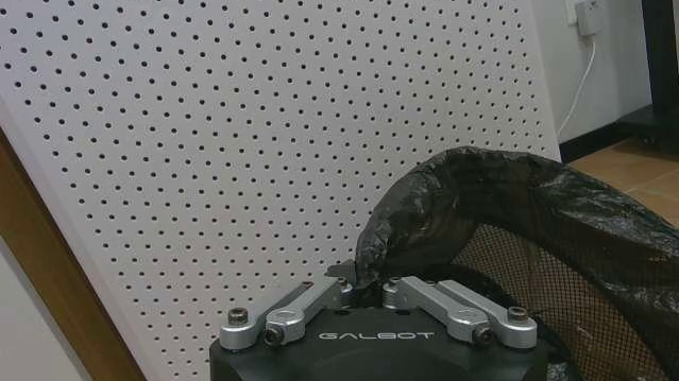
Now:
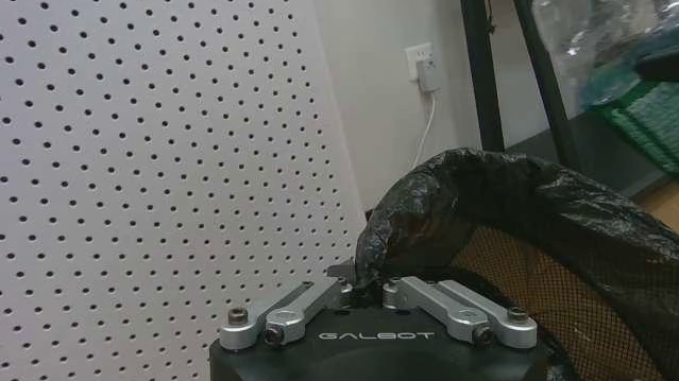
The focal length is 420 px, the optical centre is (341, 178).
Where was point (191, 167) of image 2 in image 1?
[425, 101]
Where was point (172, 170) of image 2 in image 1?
[412, 103]
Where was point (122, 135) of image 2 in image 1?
[376, 75]
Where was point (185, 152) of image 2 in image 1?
[421, 88]
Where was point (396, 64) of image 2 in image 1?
[554, 8]
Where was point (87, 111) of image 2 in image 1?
[353, 57]
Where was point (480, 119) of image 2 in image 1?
[651, 61]
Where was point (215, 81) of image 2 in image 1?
[444, 27]
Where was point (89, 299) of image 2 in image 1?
[352, 205]
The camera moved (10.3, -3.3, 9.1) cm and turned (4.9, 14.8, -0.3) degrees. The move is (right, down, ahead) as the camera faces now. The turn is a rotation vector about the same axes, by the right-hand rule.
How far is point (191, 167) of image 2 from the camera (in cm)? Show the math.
Match in image 1: (425, 101)
Lens distortion: small
Corrected for the turn = (425, 101) rotated by (-4.9, -14.8, 0.3) degrees = (315, 139)
Disparity in x = 315 - 191 = 124 px
Pixels from centre = 315 - 341 = -26 px
Depth = (focal length · move right - pixels from centre · move ahead) / disparity = (420 · 10.3 - (-26) · 9.1) / 124 = (4326 - (-236.6)) / 124 = 4562.6 / 124 = 36.8 cm
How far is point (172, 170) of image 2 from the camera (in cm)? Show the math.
Match in image 1: (412, 103)
Lens distortion: small
Corrected for the turn = (412, 103) rotated by (-4.9, -14.8, 0.3) degrees = (303, 140)
Disparity in x = 303 - 172 = 131 px
Pixels from centre = 303 - 341 = -38 px
Depth = (focal length · move right - pixels from centre · move ahead) / disparity = (420 · 10.3 - (-38) · 9.1) / 131 = (4326 - (-345.8)) / 131 = 4671.8 / 131 = 35.7 cm
